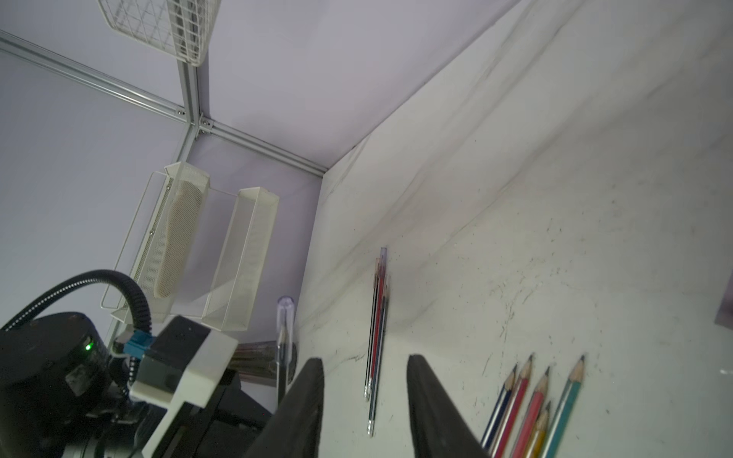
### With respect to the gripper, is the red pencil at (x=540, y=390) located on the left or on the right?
Right, as far as I can tell.

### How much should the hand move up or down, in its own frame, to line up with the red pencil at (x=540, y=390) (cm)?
Go 10.2 cm down.

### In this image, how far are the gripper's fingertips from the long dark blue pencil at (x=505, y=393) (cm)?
I estimate 18.3 cm.

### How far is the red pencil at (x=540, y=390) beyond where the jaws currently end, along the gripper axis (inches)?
2.3 in more.

